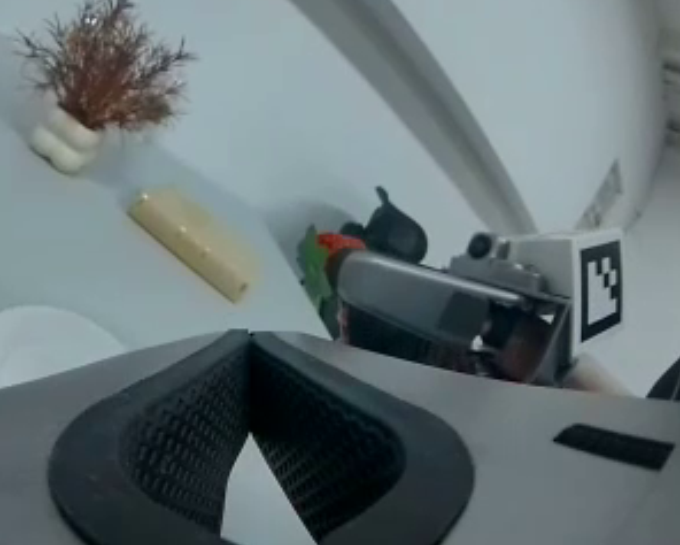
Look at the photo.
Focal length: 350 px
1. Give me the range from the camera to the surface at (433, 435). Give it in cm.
~7.0 cm
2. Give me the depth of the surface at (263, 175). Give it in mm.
~1037 mm
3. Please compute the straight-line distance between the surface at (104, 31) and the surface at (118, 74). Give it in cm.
~6.1 cm
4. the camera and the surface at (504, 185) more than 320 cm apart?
nope
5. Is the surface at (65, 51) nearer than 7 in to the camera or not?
nope
